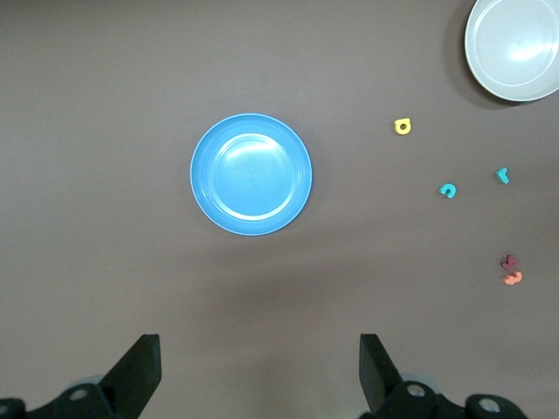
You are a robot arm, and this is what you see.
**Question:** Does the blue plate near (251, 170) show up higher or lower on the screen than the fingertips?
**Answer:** Higher.

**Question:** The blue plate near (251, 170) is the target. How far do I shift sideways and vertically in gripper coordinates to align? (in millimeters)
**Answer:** 42 millimeters left, 98 millimeters up.

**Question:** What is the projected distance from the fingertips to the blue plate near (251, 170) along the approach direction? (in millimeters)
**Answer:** 408 millimeters.

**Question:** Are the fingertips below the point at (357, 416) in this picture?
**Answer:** No.

